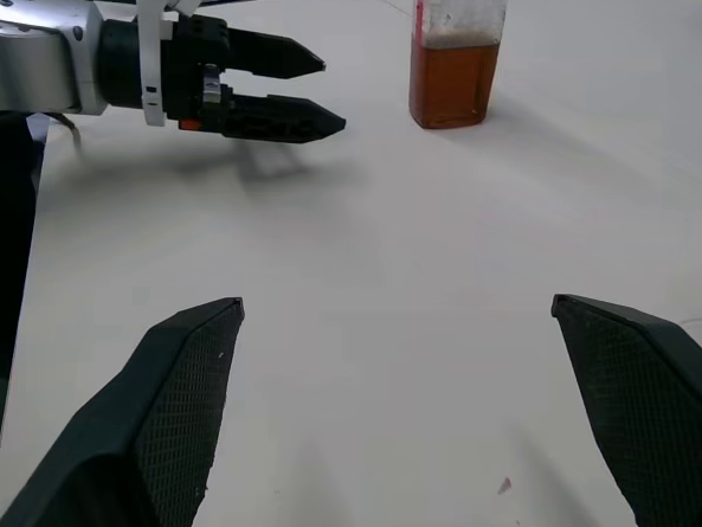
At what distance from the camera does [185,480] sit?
0.228ft

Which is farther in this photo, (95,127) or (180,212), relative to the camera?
(95,127)

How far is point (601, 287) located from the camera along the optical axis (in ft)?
0.73

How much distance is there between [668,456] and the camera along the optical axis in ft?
0.22

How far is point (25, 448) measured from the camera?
174 millimetres

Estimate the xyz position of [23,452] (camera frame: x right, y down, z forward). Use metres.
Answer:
(-0.123, 0.071, 0.173)

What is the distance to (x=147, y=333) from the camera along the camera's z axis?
75mm

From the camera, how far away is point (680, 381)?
6.5 centimetres

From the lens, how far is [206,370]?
0.262 ft

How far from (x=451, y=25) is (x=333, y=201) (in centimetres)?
14.6

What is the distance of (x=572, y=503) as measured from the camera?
0.15m

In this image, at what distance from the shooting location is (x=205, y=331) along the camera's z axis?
3.13 inches

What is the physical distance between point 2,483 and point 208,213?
0.16 metres

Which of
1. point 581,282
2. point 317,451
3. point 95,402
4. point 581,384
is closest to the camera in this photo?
point 95,402

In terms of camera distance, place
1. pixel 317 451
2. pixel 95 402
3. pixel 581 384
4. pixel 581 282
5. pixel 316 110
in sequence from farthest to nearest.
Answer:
1. pixel 316 110
2. pixel 581 282
3. pixel 317 451
4. pixel 581 384
5. pixel 95 402

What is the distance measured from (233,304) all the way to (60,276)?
0.648 ft

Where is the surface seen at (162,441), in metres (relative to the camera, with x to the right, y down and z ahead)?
(-0.026, 0.024, 0.063)

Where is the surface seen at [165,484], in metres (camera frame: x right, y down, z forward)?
(-0.025, 0.030, 0.063)

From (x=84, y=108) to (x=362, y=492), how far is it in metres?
0.27

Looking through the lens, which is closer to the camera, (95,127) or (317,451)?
(317,451)

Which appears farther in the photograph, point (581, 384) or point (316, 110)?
point (316, 110)

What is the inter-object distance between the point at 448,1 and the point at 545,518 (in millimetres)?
294

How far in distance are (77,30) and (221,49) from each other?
0.08 m
